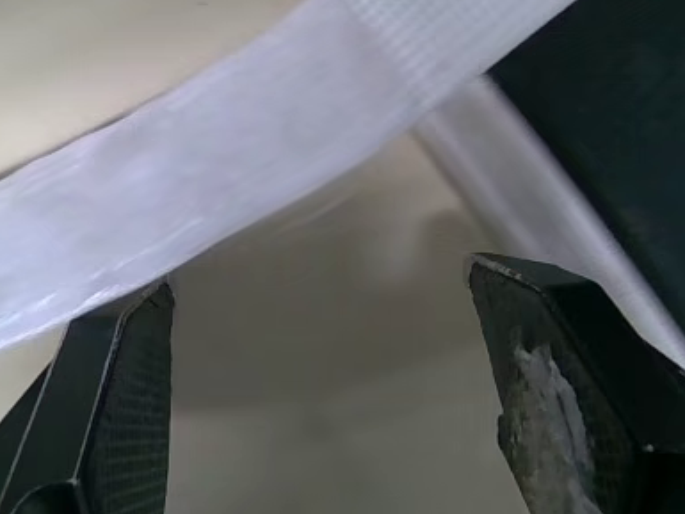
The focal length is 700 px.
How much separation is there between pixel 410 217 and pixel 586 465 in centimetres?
4.7

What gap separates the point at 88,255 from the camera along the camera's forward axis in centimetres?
8.5

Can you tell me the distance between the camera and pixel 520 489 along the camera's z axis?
8.9cm

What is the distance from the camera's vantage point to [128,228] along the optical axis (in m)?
0.09

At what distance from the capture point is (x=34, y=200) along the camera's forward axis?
8.9cm

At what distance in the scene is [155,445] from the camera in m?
0.08

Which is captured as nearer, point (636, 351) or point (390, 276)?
point (636, 351)

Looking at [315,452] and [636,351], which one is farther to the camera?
[315,452]

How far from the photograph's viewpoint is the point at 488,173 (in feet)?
0.36

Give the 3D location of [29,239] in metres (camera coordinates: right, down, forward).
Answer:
(-0.040, -0.002, 0.085)

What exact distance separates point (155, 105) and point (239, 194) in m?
0.02

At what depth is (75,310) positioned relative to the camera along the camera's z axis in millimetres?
83

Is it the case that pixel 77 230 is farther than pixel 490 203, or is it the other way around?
pixel 490 203

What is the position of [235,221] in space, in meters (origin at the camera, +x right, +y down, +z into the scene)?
(-0.014, -0.005, 0.092)

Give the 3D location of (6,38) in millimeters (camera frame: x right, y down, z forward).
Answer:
(-56, -37, 110)

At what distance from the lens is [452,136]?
0.11 meters

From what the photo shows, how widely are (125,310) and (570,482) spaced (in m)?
0.05

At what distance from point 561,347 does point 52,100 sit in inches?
3.26

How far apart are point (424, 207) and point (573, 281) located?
3.2 centimetres

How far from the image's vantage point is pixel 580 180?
0.361ft
